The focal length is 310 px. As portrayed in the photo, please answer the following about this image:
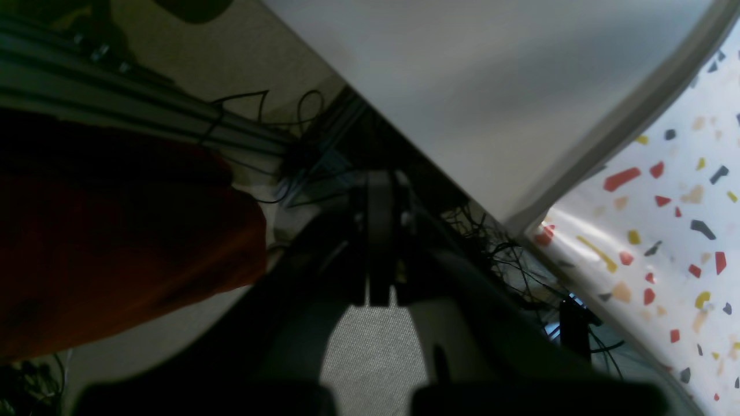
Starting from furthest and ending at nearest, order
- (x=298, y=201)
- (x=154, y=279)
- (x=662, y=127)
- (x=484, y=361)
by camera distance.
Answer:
(x=298, y=201), (x=154, y=279), (x=662, y=127), (x=484, y=361)

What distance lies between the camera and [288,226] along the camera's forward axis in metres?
1.00

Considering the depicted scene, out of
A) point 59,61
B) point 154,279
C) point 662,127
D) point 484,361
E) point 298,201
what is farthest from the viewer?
point 298,201

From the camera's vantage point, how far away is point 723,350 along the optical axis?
190mm

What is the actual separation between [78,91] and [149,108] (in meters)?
0.07

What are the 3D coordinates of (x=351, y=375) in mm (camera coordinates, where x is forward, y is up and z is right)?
(1037, -543, -80)

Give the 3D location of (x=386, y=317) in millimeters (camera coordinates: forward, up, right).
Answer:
(1010, -340, 35)

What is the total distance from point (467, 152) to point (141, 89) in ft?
1.16

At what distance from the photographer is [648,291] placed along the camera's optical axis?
18.7 cm

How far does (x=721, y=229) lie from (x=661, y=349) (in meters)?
0.08

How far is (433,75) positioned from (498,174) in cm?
7.9

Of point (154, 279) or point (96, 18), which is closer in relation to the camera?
point (154, 279)

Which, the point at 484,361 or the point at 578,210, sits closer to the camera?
the point at 484,361

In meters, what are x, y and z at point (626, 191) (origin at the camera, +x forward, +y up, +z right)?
(0.188, 0.012, 0.152)

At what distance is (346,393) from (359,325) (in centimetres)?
23.7

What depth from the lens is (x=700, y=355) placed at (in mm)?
188

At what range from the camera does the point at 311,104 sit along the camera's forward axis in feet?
3.24

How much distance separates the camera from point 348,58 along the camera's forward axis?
0.22 meters

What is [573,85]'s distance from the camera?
197 millimetres

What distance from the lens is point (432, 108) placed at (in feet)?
0.70

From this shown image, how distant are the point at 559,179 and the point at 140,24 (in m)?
1.45

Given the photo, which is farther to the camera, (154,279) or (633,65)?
(154,279)

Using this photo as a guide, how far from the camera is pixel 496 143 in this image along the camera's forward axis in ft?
0.68
